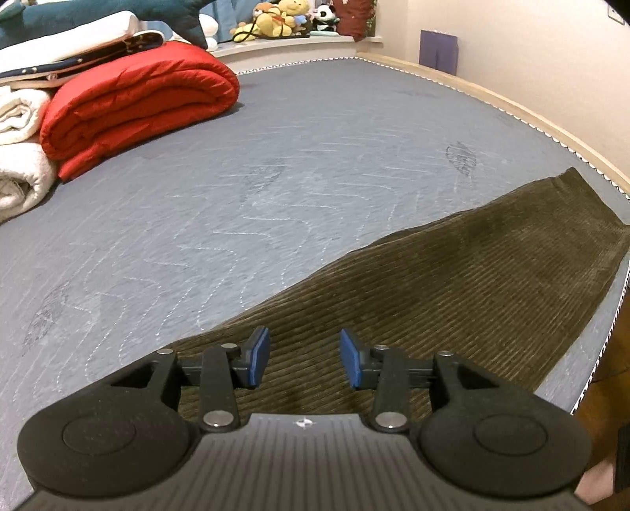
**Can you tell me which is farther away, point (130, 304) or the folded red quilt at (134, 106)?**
the folded red quilt at (134, 106)

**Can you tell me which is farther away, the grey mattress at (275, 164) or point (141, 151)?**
point (141, 151)

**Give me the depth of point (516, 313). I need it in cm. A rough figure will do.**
25 centimetres

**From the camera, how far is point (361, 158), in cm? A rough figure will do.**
51 centimetres

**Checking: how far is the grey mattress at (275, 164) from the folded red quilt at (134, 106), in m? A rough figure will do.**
0.43 metres

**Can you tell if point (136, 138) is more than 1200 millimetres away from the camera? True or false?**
false

